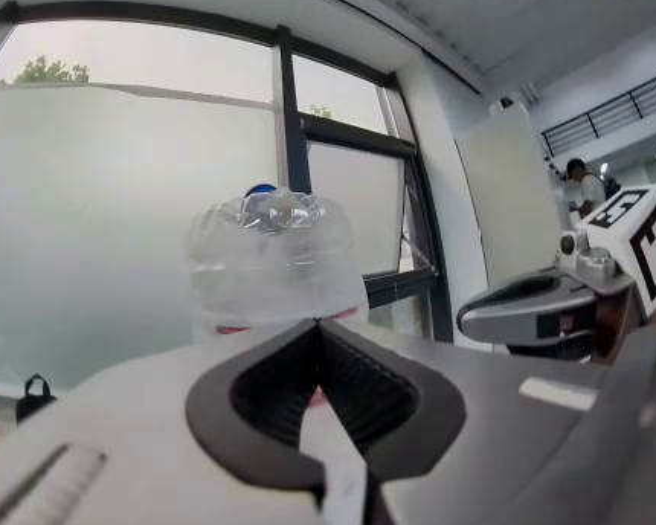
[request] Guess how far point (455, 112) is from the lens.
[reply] ~128cm
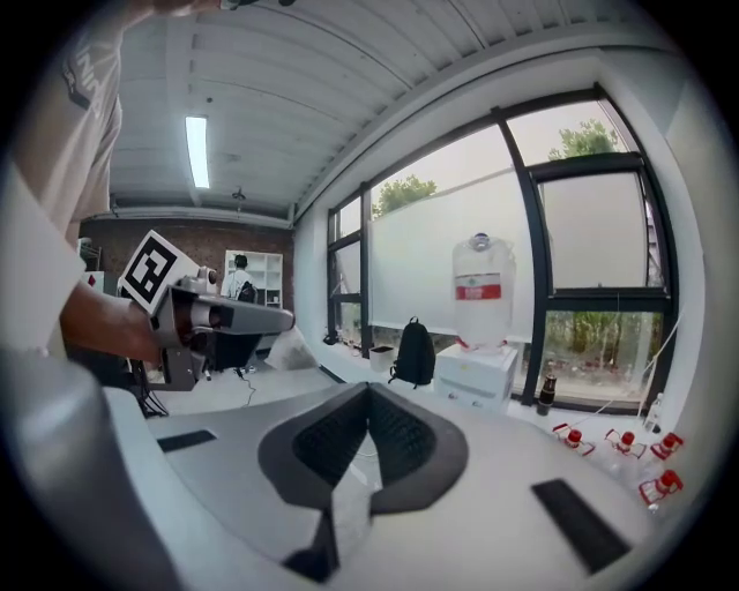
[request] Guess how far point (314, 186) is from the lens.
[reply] ~240cm
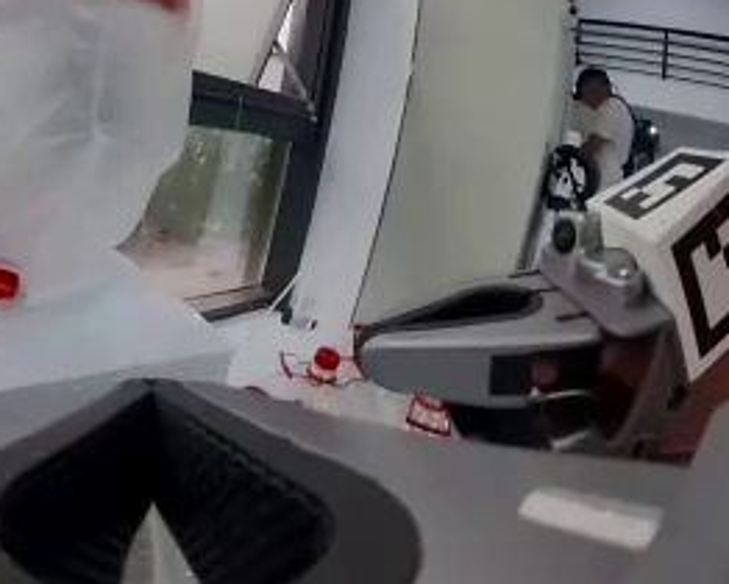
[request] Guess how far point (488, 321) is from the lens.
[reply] ~21cm
